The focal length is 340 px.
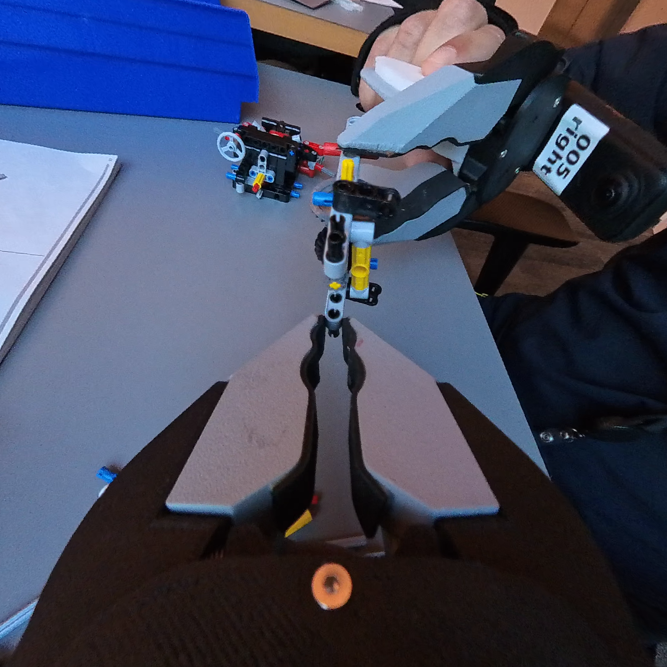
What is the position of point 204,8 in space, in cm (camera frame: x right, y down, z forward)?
(-11.5, -28.8, 31.9)

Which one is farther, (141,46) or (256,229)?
(141,46)

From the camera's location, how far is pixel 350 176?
0.440ft

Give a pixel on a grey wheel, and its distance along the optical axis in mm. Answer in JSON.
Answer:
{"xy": [241, 148], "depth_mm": 295}

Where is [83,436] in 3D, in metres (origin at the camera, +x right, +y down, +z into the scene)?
(-0.129, 0.054, 0.173)

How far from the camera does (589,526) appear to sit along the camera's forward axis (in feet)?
0.87

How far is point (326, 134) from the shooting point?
0.45m

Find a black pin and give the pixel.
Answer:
(334,333)

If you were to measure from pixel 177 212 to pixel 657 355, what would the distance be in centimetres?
39.0

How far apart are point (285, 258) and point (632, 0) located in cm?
622.0

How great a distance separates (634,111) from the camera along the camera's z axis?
31.5cm

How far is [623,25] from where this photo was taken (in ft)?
13.54

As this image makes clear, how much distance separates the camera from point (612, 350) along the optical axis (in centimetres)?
26.5

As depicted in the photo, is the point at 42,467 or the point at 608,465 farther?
the point at 608,465

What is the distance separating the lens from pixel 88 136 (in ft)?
1.08

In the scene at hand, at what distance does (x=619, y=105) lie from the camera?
1.057 ft

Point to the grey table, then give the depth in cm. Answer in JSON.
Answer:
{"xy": [176, 297], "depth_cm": 24.0}

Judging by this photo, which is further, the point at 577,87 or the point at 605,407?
the point at 605,407

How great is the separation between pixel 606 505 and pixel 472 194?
255 millimetres

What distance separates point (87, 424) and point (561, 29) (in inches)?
255.17
